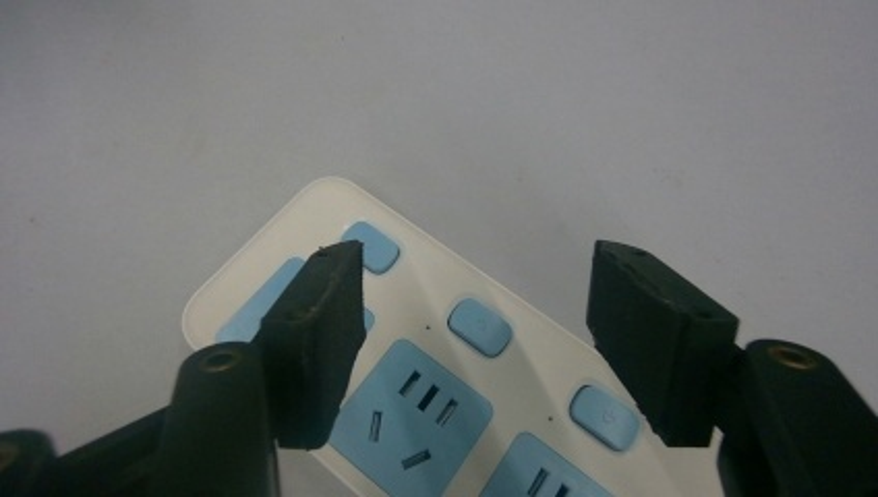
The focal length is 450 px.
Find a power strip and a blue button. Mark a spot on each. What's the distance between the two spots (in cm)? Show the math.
Power strip: at (489, 408), depth ≈ 12.2 cm
Blue button: at (477, 324), depth ≈ 13.0 cm
Offset in the image plane ≈ 2.2 cm
Depth offset = 13.0 - 12.2 = 0.8 cm
Straight-line distance = sqrt(offset in the image plane^2 + depth offset^2) = sqrt(2.2^2 + 0.8^2) = 2.3 cm
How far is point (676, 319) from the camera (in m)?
0.07
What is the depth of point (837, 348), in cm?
16.1
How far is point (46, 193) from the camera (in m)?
0.18
